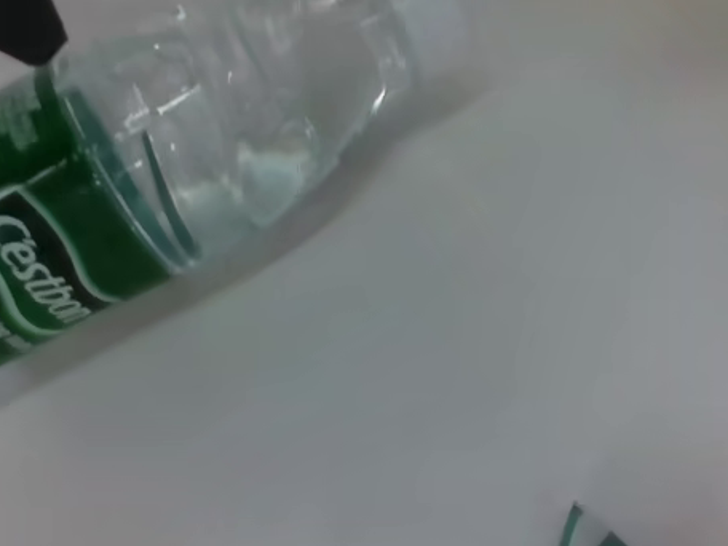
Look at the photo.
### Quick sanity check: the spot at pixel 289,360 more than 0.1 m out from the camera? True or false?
True.

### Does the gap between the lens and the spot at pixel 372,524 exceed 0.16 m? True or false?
True.

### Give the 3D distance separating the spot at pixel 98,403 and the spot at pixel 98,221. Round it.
~0.06 m.

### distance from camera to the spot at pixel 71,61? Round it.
~0.23 m.

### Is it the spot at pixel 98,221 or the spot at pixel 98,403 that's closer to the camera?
The spot at pixel 98,221.

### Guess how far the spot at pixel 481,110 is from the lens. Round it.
~0.27 m.

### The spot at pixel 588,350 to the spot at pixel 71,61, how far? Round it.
~0.15 m.

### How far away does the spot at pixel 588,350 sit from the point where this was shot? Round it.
~0.25 m.

